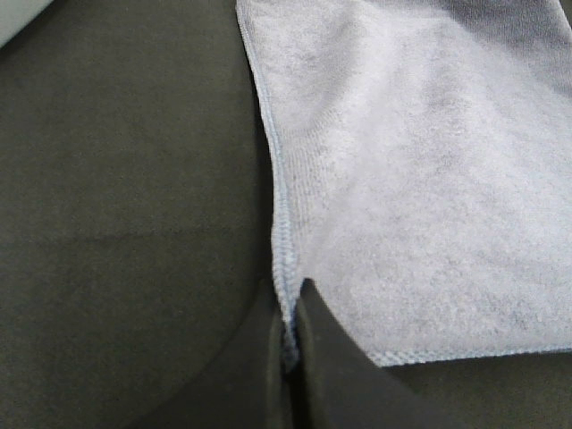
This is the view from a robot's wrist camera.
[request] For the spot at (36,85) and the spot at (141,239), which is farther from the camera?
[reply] spot at (36,85)
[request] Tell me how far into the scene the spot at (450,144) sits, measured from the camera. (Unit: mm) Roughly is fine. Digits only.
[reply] 247
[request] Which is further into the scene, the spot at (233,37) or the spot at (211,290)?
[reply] spot at (233,37)
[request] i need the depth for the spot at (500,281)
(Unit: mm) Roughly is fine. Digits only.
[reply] 202
